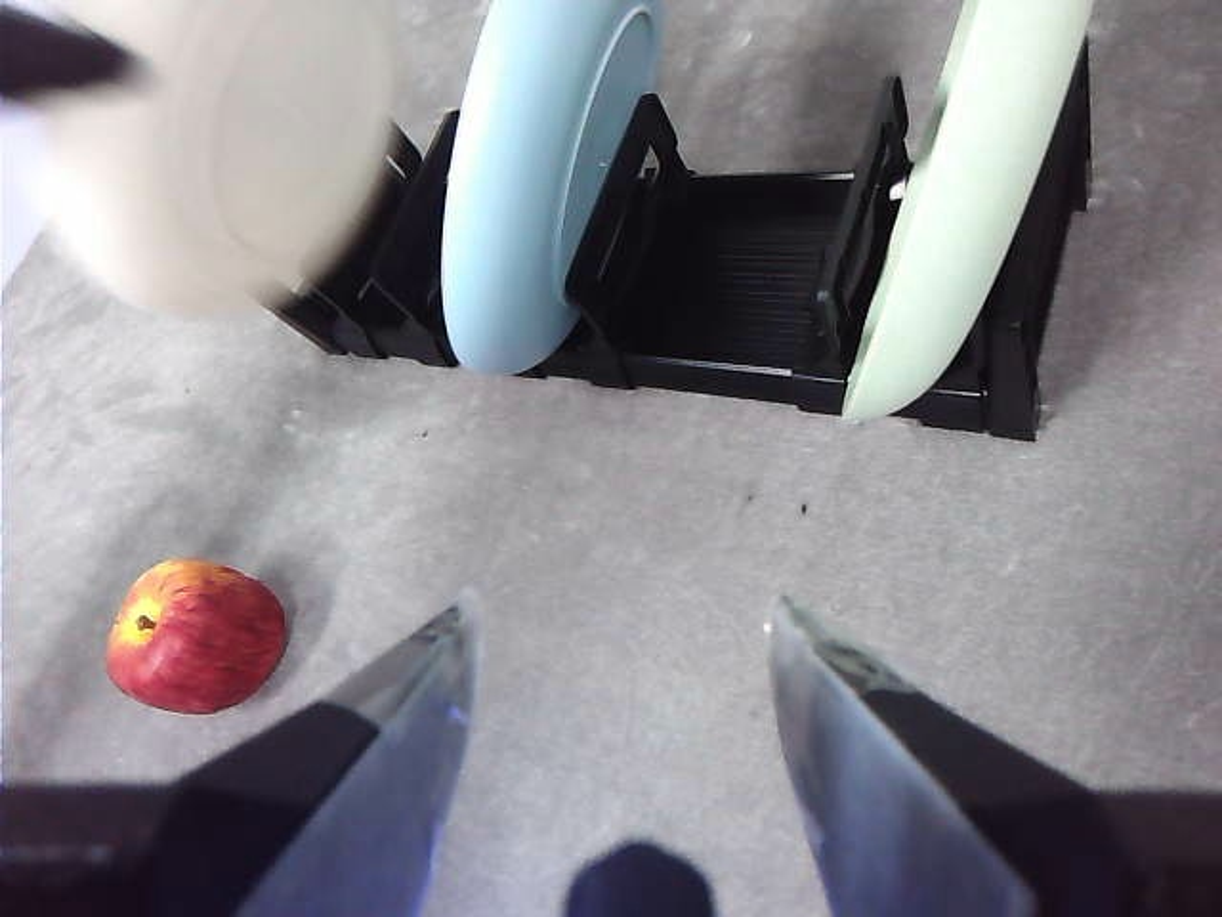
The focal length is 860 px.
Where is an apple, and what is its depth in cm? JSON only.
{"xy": [195, 635], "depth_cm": 38.8}
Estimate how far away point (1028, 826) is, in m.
0.066
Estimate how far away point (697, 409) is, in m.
0.394
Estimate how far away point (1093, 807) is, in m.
0.059
